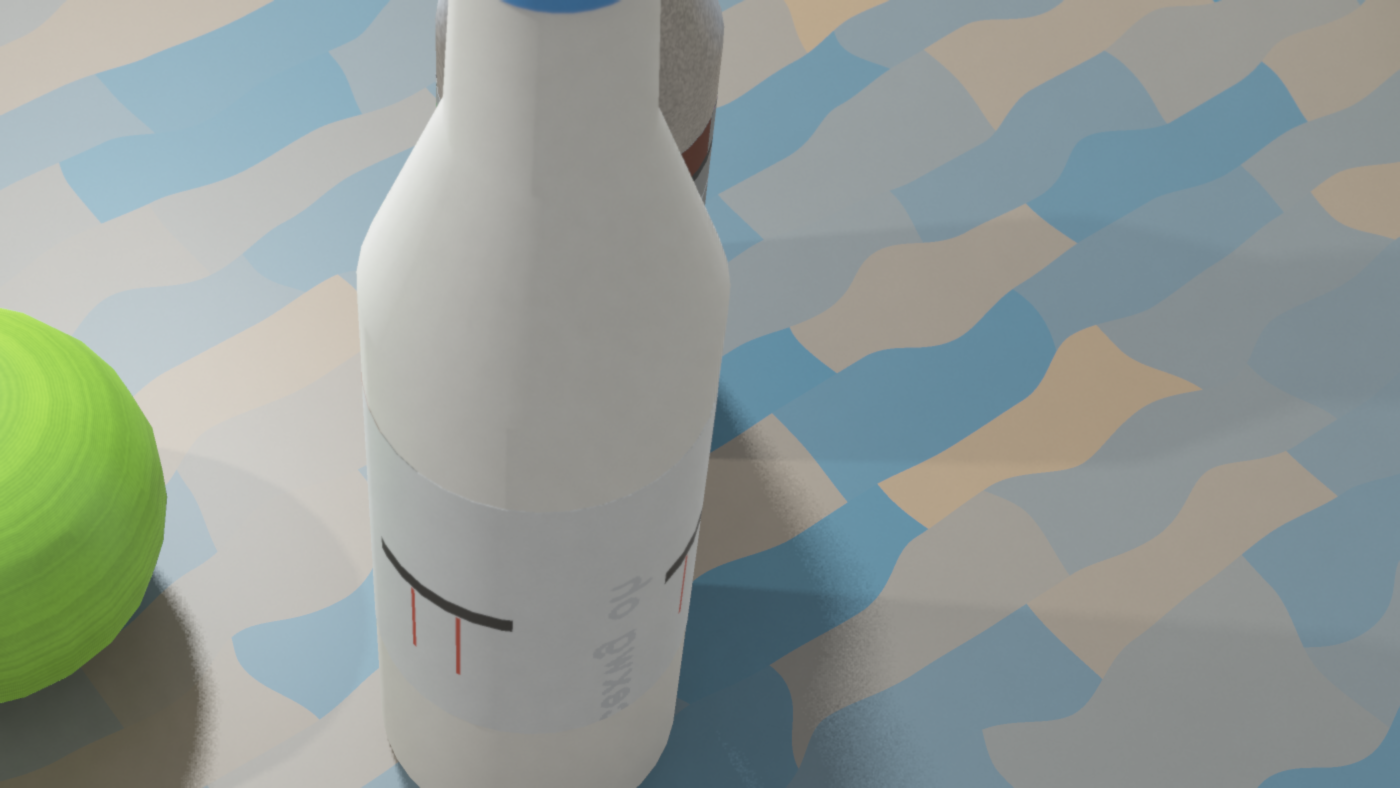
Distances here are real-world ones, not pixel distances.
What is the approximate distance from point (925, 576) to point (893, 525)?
14 millimetres

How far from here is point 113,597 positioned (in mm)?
482

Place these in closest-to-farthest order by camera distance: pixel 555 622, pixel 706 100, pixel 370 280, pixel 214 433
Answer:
pixel 370 280 < pixel 555 622 < pixel 706 100 < pixel 214 433

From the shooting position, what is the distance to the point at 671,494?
42.5 cm

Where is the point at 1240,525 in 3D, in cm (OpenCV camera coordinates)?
(11.8, 2.9, 55.9)

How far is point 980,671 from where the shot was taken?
0.533 meters

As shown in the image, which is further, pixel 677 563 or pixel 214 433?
pixel 214 433

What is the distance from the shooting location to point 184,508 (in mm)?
542

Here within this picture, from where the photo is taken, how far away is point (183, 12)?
2.051 ft

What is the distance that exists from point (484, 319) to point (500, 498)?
0.126ft

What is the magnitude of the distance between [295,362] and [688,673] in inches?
4.55

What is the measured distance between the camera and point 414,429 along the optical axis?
405 mm

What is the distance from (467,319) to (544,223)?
2.2cm

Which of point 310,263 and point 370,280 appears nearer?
point 370,280

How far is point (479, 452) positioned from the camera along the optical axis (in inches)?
15.74

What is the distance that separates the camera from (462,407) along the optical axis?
1.288 feet

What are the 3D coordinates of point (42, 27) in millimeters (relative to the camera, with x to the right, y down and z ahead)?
(-160, -89, 619)

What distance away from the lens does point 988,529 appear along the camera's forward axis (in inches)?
21.80

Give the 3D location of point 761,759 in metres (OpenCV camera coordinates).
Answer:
(0.012, 0.074, 0.517)

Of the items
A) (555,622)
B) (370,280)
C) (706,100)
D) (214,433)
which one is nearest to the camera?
(370,280)

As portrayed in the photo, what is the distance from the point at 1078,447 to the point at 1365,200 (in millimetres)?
108

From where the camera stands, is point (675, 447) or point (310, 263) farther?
point (310, 263)
